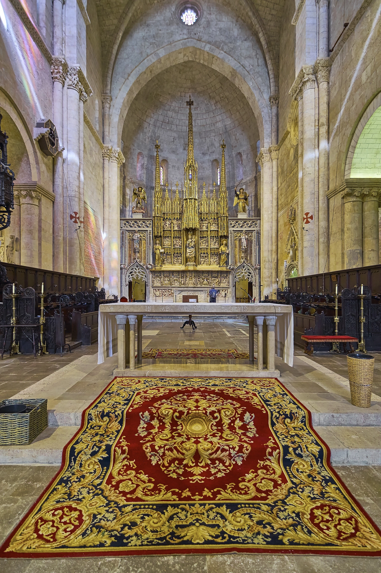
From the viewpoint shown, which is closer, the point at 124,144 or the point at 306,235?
the point at 306,235

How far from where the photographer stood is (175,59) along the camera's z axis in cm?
1842

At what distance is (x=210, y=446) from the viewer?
279 cm

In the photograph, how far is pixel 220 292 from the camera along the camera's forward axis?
18000mm

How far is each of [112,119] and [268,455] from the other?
19.3 metres

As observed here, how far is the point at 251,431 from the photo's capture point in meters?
3.01

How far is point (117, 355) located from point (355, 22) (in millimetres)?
12660

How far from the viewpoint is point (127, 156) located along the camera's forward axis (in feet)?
69.2

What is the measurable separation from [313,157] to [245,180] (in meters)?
10.4

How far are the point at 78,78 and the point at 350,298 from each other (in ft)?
42.5

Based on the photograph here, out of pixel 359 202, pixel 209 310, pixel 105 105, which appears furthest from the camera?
pixel 105 105

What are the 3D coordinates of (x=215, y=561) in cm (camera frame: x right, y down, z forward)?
(15, 162, 174)

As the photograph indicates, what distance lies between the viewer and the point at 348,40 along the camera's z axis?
1017 centimetres

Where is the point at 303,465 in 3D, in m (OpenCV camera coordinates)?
(0.99, 1.56, 2.57)

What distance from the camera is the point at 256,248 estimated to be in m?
18.5

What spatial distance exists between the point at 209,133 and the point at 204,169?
2.64 meters

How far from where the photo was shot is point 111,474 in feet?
8.12

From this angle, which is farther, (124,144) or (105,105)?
(124,144)

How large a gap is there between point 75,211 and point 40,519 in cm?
1141

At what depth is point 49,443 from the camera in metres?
2.86

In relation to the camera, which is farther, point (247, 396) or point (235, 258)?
point (235, 258)

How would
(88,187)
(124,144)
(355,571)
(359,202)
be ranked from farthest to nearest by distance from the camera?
1. (124,144)
2. (88,187)
3. (359,202)
4. (355,571)

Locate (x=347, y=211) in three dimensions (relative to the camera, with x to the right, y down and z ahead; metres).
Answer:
(5.55, -2.63, 10.40)
